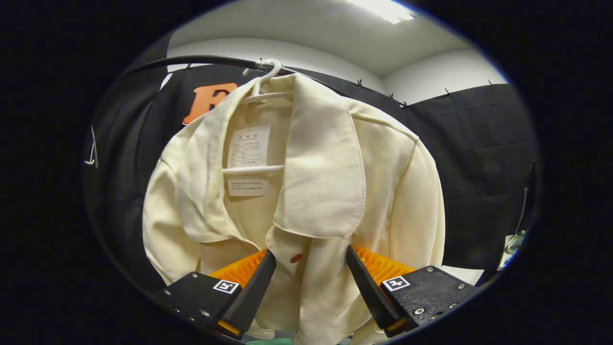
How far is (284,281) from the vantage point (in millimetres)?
128

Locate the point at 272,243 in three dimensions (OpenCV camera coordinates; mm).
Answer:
(-31, 68, 122)

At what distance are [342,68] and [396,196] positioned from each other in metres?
2.17

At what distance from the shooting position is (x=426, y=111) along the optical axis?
94.5 centimetres

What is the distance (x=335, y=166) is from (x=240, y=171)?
10.7 centimetres

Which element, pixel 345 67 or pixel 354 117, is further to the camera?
pixel 345 67

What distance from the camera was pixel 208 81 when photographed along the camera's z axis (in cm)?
62.6

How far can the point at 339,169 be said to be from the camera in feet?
0.39

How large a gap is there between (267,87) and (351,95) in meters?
0.99

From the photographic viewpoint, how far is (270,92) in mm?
170

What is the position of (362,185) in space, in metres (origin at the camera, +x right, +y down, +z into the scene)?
(0.043, 0.009, 0.114)

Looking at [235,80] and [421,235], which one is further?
[235,80]

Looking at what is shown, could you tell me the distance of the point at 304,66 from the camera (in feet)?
4.33

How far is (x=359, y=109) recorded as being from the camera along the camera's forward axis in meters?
0.14

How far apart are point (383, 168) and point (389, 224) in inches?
2.43

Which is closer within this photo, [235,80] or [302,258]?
[302,258]

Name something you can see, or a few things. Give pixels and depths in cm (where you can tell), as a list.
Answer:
- small red button (296, 258): 12.5 cm
- white hanger (277, 66)
- cream jacket (306, 191): 11.4 cm

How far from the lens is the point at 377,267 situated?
87 millimetres
